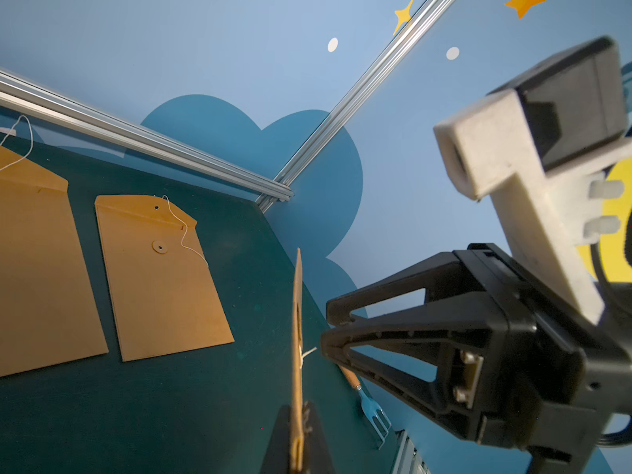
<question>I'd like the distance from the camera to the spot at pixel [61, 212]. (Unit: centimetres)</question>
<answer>32.0cm</answer>
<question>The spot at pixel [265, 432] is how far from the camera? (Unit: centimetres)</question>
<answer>35.7cm</answer>
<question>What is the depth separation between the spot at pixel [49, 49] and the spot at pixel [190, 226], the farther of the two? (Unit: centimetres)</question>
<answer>15.8cm</answer>
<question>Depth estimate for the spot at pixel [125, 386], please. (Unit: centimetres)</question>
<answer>26.3cm</answer>
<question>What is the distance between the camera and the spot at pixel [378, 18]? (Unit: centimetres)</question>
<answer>59.4cm</answer>
